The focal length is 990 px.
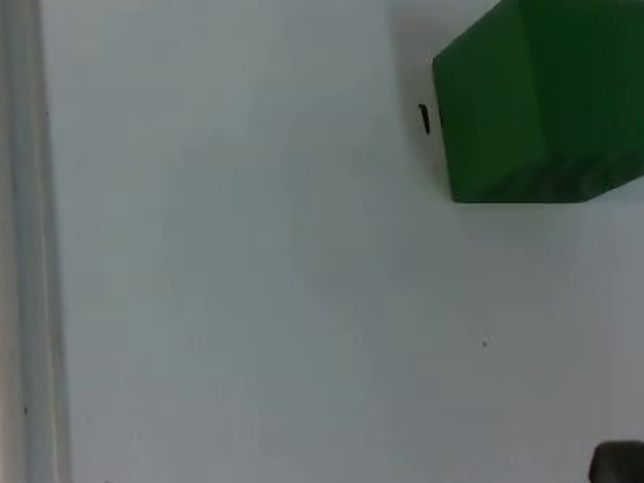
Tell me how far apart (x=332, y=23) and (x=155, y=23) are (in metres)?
0.060

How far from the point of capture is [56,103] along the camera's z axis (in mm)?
285

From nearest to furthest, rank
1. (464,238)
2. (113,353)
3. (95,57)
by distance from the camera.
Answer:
(113,353) < (95,57) < (464,238)

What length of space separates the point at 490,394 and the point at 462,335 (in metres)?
0.019

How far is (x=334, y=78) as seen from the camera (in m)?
0.323

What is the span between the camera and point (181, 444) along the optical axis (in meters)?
0.270

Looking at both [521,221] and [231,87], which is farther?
[521,221]

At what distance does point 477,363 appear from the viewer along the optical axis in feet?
1.023

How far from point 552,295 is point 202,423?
0.125 m

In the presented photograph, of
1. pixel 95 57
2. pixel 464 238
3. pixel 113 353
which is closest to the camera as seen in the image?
pixel 113 353

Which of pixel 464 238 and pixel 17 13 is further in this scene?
pixel 464 238

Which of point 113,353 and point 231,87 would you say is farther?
point 231,87

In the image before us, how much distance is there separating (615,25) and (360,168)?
8.5 centimetres

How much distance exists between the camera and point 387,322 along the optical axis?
0.998 ft

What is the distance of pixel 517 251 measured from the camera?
32.9cm

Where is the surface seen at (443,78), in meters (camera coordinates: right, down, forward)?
(0.039, -0.053, 0.327)

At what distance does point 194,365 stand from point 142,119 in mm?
75

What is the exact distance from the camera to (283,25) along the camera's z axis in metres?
0.322

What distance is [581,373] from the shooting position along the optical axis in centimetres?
32.5

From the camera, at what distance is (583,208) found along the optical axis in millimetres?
344

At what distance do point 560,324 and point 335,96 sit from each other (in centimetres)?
10.3

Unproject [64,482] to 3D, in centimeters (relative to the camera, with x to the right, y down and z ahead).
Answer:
(-6.7, 6.2, 25.6)

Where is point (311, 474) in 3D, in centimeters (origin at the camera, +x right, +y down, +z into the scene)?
(-0.3, 6.5, 28.1)
